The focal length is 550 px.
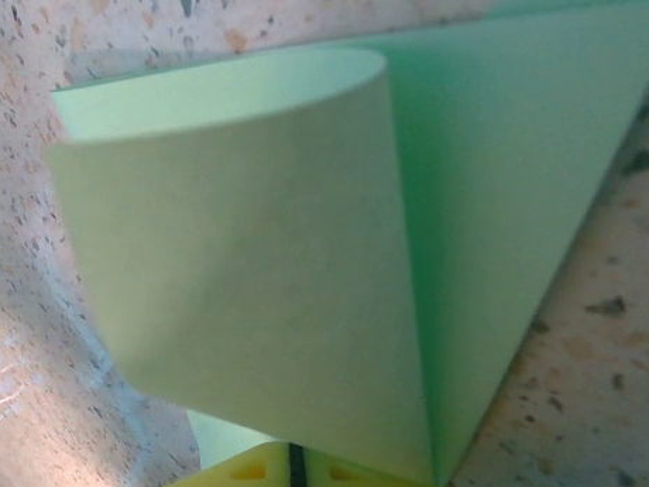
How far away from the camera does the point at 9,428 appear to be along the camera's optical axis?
0.934 feet

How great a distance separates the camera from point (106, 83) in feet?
0.26

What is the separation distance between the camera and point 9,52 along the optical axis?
0.10 m

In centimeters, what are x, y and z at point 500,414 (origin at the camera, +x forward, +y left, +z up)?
(6.2, -1.9, -1.9)

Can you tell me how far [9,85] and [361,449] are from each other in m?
0.09

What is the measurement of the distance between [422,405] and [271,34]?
0.154 ft

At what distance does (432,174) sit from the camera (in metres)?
0.05

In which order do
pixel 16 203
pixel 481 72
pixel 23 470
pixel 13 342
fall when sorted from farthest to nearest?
1. pixel 23 470
2. pixel 13 342
3. pixel 16 203
4. pixel 481 72

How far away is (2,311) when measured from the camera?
181 mm

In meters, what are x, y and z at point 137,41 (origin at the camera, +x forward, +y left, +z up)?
(0.072, 0.025, 0.027)

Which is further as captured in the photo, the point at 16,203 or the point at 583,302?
the point at 16,203

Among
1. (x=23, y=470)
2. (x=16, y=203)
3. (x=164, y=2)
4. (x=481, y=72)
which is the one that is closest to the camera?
(x=481, y=72)

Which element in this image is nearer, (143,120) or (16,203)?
(143,120)

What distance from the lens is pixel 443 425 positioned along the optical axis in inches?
2.67

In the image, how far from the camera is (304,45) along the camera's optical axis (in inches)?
2.22

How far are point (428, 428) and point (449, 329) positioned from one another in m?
0.02

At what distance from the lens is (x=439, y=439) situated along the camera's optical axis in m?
0.07

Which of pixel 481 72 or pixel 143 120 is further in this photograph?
pixel 143 120

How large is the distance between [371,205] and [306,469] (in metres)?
0.04

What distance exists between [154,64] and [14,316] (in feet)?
0.45

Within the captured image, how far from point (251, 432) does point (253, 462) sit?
1.8 cm

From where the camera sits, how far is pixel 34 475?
30.5 centimetres

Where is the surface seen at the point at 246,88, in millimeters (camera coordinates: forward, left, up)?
(63, 9, 18)
